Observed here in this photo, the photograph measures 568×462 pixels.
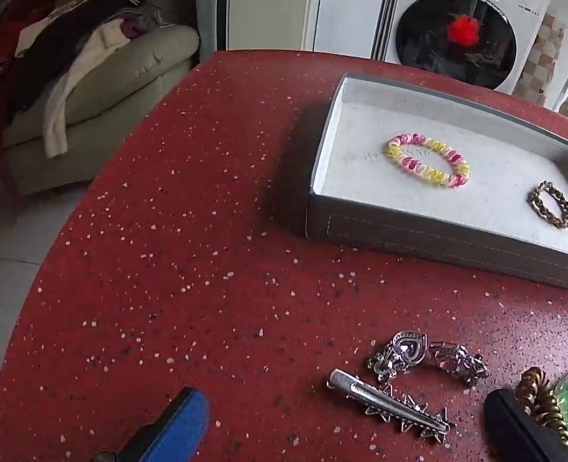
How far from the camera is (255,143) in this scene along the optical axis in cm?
27.6

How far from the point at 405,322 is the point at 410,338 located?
0.01 metres

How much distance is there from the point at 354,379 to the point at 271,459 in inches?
2.00

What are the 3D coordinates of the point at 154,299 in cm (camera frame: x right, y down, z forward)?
(-7.4, 3.5, 17.4)

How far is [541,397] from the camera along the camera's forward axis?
11.5 cm

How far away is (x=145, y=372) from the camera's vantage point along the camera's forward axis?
14.5 cm

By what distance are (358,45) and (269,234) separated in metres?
1.29

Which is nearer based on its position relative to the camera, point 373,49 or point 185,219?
point 185,219

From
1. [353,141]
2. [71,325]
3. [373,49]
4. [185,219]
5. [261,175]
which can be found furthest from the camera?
[373,49]

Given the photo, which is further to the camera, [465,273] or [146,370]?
[465,273]

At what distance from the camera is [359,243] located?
0.19 metres

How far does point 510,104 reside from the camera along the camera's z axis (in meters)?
0.41

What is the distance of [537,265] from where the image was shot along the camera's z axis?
0.16 meters

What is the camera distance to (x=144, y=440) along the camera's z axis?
7.2 cm

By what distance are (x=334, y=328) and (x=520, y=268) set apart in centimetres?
12.6

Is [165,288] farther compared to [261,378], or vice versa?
[165,288]

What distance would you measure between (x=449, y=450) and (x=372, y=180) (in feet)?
0.60

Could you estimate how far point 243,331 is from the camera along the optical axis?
15.9cm

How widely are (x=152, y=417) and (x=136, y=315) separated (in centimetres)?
5.8

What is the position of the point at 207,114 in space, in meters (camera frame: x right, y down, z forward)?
(-0.081, -0.120, 0.322)

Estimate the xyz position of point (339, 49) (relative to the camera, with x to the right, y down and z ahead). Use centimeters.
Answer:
(19.1, -76.5, 122.6)

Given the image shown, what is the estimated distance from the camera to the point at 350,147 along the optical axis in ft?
0.87

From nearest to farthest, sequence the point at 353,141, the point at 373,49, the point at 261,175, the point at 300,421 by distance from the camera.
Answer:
the point at 300,421 < the point at 261,175 < the point at 353,141 < the point at 373,49
